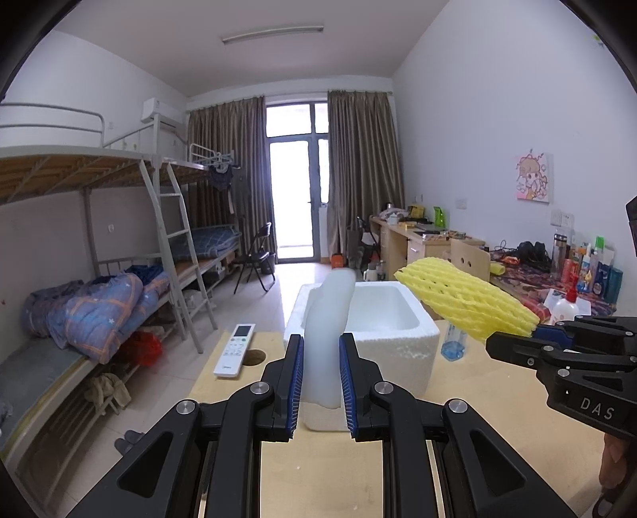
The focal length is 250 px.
Of the spot at (339, 368) and the spot at (161, 200), the one farther from the camera is the spot at (161, 200).
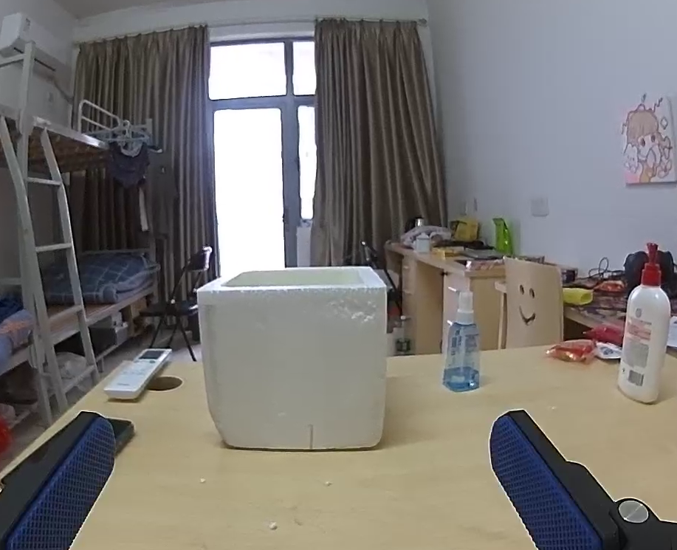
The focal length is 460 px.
Of the white box at (294, 359) and the spot at (426, 238), the one farther from the camera is the spot at (426, 238).
